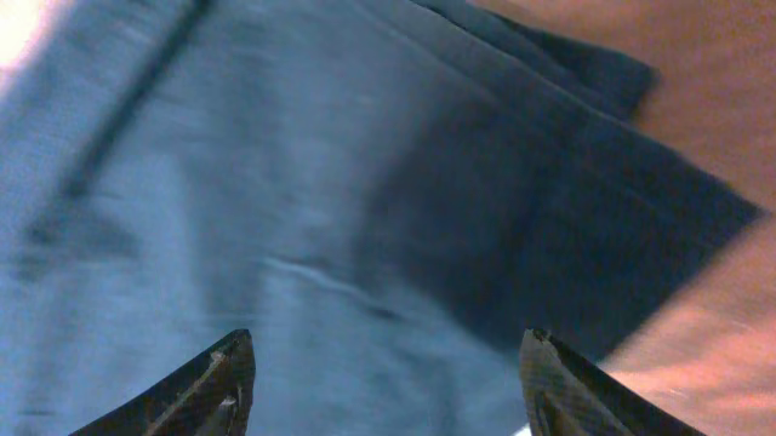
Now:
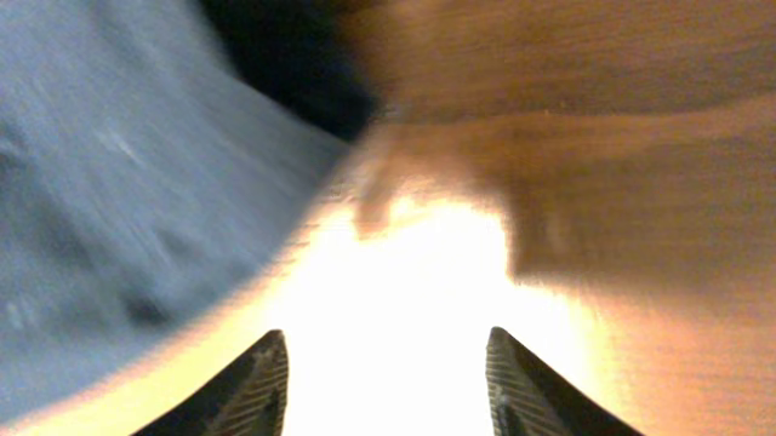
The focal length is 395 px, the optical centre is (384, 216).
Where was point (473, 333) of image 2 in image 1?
out of view
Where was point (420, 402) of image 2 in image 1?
out of view
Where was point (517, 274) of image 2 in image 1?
out of view
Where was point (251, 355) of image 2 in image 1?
on the gripper
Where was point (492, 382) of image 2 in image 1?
on the gripper
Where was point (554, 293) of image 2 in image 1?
out of view
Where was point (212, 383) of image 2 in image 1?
on the gripper
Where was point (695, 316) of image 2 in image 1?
out of view
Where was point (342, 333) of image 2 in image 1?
out of view
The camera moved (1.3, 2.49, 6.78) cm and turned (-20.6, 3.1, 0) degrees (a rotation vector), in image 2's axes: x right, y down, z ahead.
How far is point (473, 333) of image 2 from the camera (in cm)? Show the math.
In image 1: out of view, so can't triangulate
Estimated depth: about 12.0 cm
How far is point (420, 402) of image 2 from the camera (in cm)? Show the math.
In image 1: out of view, so can't triangulate
Estimated depth: about 13.5 cm
